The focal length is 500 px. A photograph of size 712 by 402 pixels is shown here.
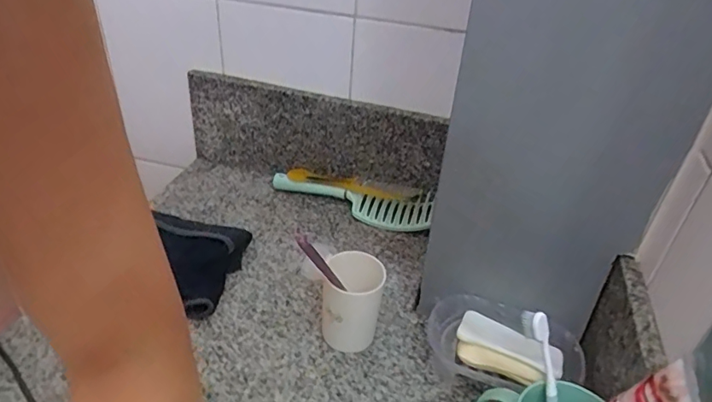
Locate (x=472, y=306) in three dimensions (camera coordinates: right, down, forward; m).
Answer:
(0.129, 0.117, 0.554)

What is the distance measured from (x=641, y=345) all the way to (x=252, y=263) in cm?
43.3

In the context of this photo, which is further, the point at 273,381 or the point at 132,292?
the point at 273,381

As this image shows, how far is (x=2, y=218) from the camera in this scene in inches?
9.53

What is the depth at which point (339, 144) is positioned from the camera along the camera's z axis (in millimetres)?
741

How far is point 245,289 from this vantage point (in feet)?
1.97

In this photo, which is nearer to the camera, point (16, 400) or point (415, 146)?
point (16, 400)

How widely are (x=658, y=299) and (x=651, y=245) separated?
0.06m

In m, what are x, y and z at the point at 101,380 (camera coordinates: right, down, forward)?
(-0.144, 0.101, 0.283)

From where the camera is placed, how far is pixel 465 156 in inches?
18.34

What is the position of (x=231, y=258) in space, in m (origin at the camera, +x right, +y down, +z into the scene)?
(-0.156, 0.072, 0.629)

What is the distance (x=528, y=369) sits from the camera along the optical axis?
0.48m

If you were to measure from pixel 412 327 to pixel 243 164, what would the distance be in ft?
1.27

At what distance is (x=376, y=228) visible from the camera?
71.1cm

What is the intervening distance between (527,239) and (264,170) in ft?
1.42

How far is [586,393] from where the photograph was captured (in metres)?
0.40

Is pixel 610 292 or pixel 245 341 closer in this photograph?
pixel 610 292

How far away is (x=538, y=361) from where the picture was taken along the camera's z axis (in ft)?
1.60

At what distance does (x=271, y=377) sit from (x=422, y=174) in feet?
1.17

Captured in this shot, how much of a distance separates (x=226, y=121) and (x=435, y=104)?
32.1cm

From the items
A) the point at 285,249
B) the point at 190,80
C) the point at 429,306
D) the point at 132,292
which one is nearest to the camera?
the point at 132,292

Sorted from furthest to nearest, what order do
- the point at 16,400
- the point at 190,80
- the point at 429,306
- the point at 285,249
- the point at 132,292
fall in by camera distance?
the point at 190,80, the point at 285,249, the point at 429,306, the point at 16,400, the point at 132,292

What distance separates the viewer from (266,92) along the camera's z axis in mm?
726
